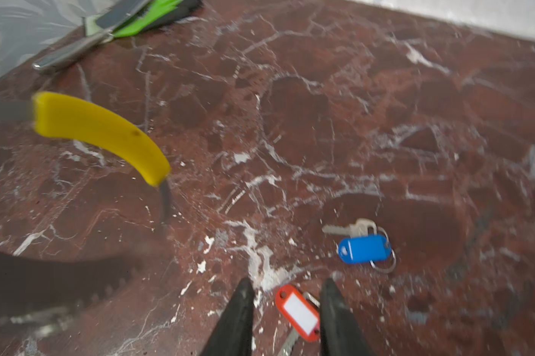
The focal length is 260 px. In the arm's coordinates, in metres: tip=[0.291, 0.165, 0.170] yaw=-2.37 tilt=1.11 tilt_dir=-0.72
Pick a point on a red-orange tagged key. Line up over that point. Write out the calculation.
Red-orange tagged key: pixel (298, 314)
Going straight down, the gripper lands at: (308, 322)
Gap right in the picture ≈ -0.009 m
Gap up in the picture ≈ 0.006 m
Picture right, in the arm's axes = (cos(yaw), sin(yaw)) = (cos(-2.37), sin(-2.37)) = (-0.717, -0.697)
Picture up, in the arm's axes = (-sin(yaw), cos(yaw)) = (0.697, -0.717)
Move = gap right × picture right + gap up × picture up = -0.009 × (-0.717, -0.697) + 0.006 × (0.697, -0.717) = (0.011, 0.002) m
New position = tip + move = (0.291, 0.165) + (0.011, 0.002) = (0.302, 0.167) m
Length of the move = √(0.011² + 0.002²) = 0.011 m
Already lined up (within 0.02 m)? 0.011 < 0.02, so yes
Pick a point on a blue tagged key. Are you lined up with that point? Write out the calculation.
Blue tagged key: pixel (362, 248)
Going straight down, the gripper lands at: (308, 322)
Gap right in the picture ≈ 0.054 m
Gap up in the picture ≈ 0.054 m
Picture right, in the arm's axes = (cos(yaw), sin(yaw)) = (cos(-2.37), sin(-2.37)) = (-0.717, -0.697)
Picture up, in the arm's axes = (-sin(yaw), cos(yaw)) = (0.697, -0.717)
Move = gap right × picture right + gap up × picture up = 0.054 × (-0.717, -0.697) + 0.054 × (0.697, -0.717) = (-0.001, -0.076) m
New position = tip + move = (0.291, 0.165) + (-0.001, -0.076) = (0.290, 0.089) m
Length of the move = √((-0.001)² + (-0.076)²) = 0.076 m
Lined up (within 0.02 m)? 0.076 ≥ 0.02, so no
